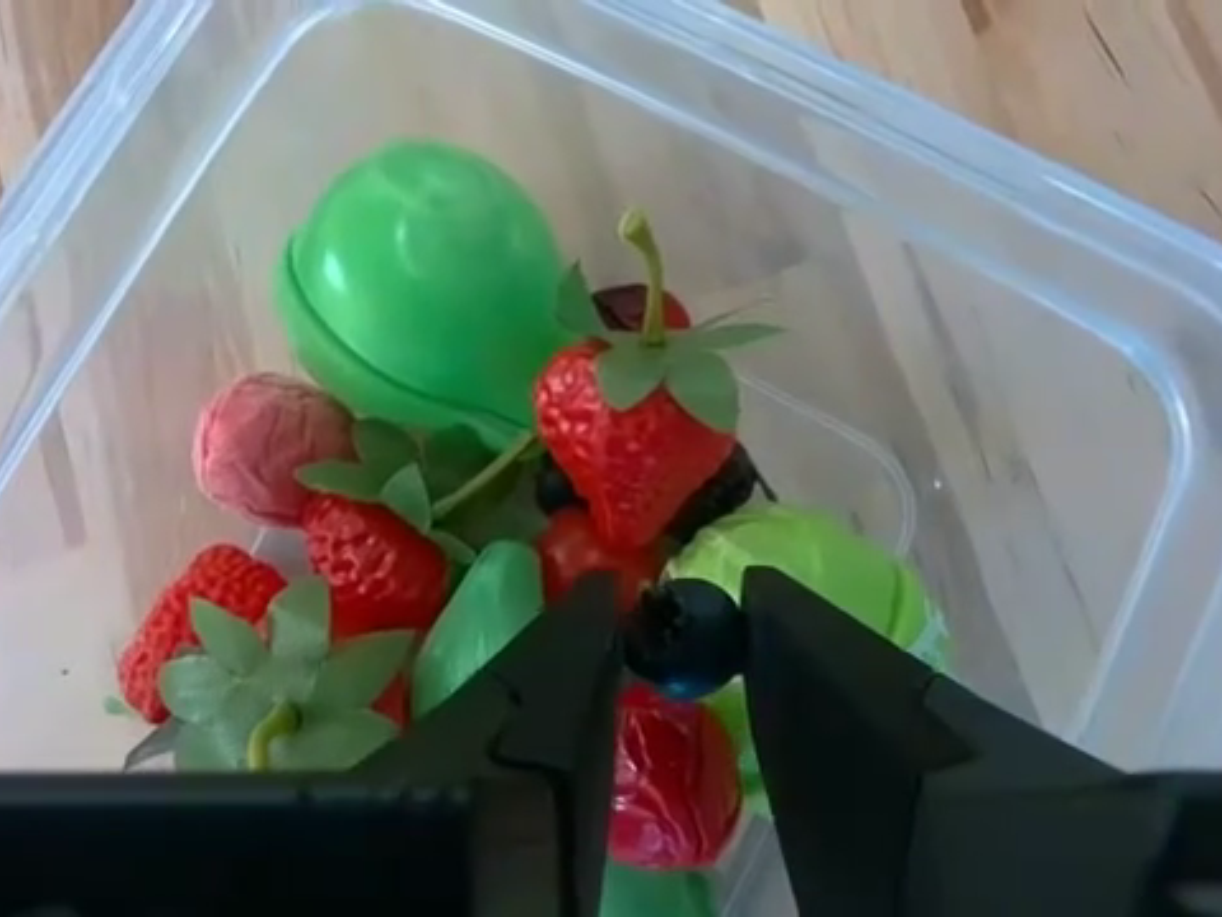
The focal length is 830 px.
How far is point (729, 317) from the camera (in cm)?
17.5
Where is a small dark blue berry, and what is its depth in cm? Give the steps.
Pixel: (683, 625)
Edge pixels: (686, 579), (686, 699)
Apparent span = 699 - 579 = 120 px
Physical span ≈ 1.4 cm
Depth = focal length * physical span / apparent span = 830 * 1.4 / 120 = 9.7 cm
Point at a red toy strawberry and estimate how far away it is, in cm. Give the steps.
Pixel: (640, 385)
Edge pixels: (566, 349), (735, 438)
Apparent span = sqrt((735 - 566)^2 + (438 - 349)^2) = 191 px
Physical span ≈ 3.1 cm
Depth = focal length * physical span / apparent span = 830 * 3.1 / 191 = 13.5 cm
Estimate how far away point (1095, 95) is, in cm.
18.3
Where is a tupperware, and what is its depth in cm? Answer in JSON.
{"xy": [1039, 385], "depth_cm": 17.4}
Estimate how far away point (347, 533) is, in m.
0.14
